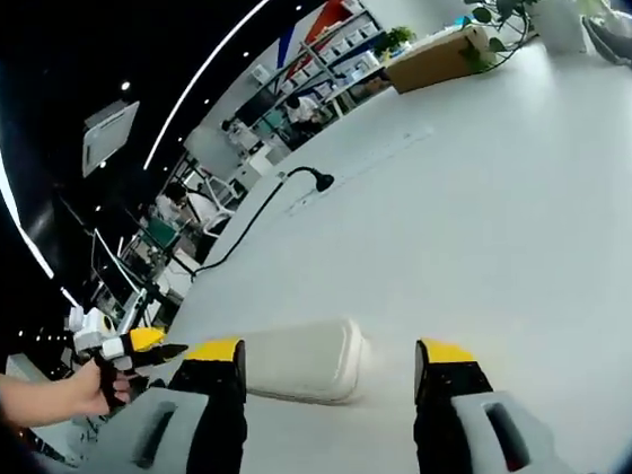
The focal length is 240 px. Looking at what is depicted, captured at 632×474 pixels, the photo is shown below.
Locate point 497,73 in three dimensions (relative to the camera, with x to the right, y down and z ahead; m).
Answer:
(0.370, -0.339, 0.294)

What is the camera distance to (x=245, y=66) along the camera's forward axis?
14.885 ft

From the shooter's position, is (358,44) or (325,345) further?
(358,44)

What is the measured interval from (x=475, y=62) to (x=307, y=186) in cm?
50.2

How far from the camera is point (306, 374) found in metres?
0.162

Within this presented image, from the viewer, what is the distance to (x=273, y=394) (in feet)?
0.622

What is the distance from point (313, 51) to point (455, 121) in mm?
5202

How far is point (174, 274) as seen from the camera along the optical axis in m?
1.958

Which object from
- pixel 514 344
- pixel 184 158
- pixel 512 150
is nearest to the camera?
pixel 514 344

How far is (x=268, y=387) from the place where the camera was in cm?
17.6

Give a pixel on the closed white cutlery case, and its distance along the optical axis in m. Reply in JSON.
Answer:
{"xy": [304, 360], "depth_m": 0.173}

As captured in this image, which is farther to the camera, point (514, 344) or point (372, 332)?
point (372, 332)

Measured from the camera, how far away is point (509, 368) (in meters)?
0.085

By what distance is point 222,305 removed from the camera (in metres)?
0.411

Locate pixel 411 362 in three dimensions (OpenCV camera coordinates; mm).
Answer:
(63, 85, 135)

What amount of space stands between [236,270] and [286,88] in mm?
5457

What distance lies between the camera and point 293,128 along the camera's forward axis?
3903 millimetres

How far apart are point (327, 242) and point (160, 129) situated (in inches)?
215.37

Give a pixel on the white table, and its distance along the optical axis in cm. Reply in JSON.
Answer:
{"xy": [494, 220], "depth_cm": 15.5}
